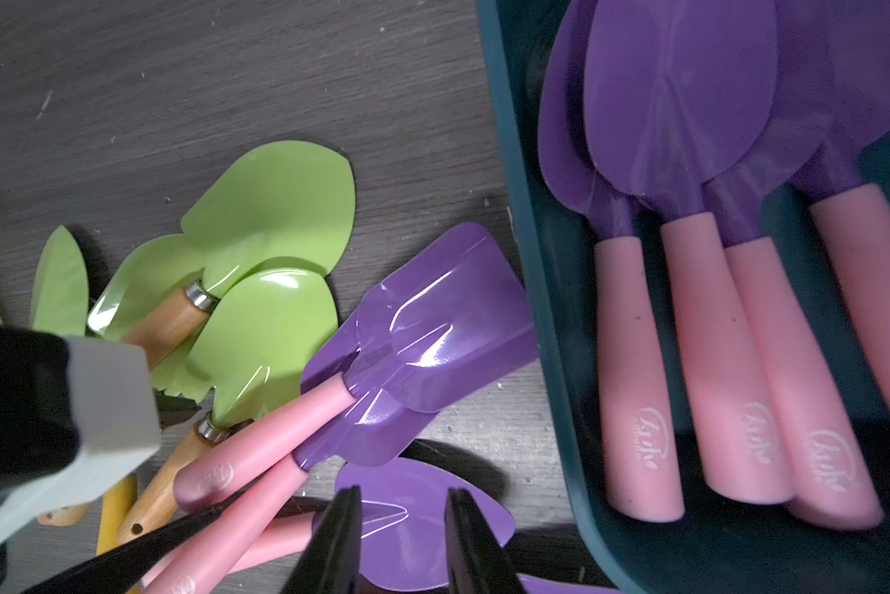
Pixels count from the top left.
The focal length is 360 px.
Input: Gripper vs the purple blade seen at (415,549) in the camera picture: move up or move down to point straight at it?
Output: Down.
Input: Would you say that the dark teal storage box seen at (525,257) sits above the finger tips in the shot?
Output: Yes.
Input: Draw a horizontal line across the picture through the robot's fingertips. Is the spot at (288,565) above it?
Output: No.
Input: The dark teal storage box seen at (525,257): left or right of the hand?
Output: Right.
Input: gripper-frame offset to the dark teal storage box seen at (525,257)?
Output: 36 mm to the right, 50 mm up, 44 mm forward.
